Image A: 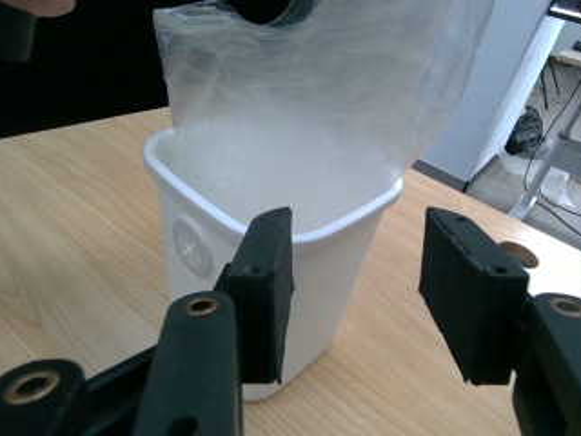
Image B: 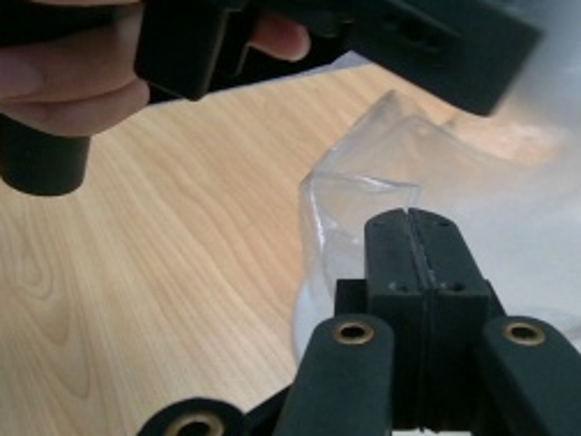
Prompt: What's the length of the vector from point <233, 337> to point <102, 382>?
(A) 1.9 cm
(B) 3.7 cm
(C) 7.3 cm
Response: C

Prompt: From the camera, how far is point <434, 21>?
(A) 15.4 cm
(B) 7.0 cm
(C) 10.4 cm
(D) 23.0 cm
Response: C

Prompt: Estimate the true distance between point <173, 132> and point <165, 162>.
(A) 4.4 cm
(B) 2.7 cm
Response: A

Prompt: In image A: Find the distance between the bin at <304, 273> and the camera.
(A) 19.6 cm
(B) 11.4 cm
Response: A

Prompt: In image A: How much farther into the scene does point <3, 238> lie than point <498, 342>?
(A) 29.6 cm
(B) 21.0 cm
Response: A

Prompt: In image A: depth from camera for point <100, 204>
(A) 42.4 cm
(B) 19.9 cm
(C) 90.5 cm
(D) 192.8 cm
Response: A

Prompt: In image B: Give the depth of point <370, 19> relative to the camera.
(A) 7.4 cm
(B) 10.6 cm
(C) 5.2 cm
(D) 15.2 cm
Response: B

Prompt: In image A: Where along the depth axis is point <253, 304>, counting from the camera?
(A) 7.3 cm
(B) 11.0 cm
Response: A

